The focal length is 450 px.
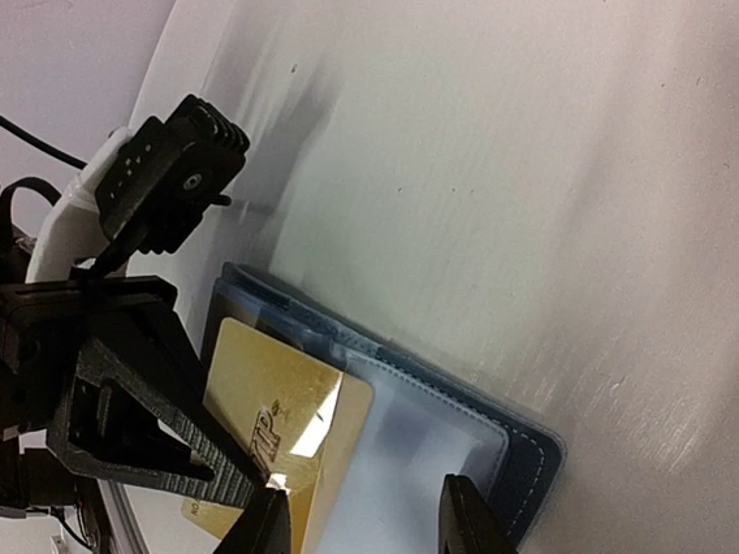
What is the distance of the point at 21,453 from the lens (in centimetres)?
32.7

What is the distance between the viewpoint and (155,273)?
0.895 feet

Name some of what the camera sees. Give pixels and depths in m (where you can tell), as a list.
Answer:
- holder (528, 467): 0.087 m
- clear sleeve (418, 448)
- gold card (281, 415): 0.130 m

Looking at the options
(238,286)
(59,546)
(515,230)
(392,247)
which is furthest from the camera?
(59,546)

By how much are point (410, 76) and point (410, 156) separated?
0.028 metres

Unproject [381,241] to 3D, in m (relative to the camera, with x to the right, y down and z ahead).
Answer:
(0.004, -0.010, 0.130)

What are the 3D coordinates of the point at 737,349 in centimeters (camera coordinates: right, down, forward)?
(6.8, 1.3, 6.3)

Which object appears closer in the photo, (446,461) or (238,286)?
(446,461)

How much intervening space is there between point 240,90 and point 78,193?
11.8cm

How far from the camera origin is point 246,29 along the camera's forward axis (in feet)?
0.744

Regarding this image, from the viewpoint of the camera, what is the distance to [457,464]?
0.324 ft

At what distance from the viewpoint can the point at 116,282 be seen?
0.532ft

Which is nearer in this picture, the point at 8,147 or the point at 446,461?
the point at 446,461

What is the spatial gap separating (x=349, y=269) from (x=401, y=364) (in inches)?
1.45

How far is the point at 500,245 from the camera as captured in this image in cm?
10.2

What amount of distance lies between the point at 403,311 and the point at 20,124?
488mm

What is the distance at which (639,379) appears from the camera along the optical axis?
7.6 centimetres

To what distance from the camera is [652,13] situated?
0.252 ft
